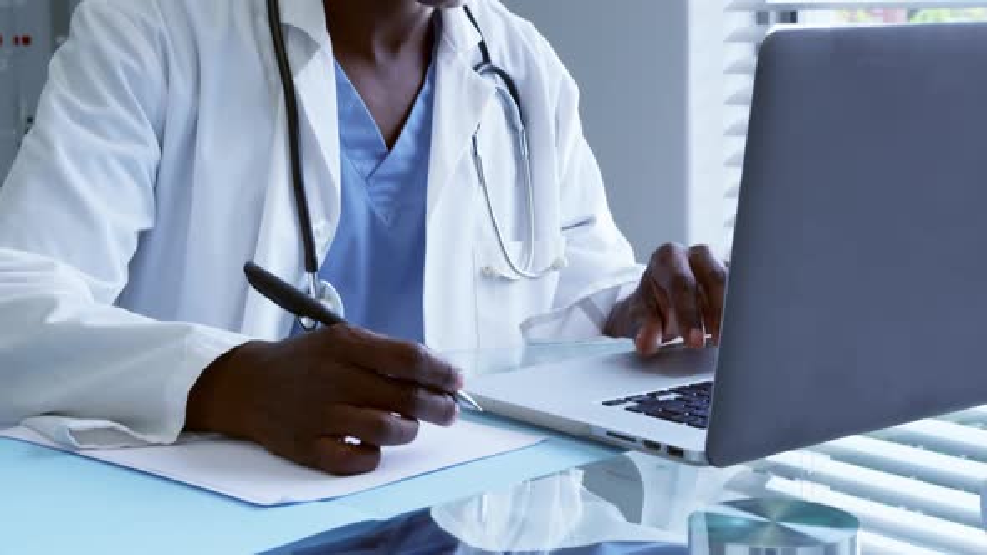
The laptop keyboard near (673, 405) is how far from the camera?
Close to 125.9 centimetres.
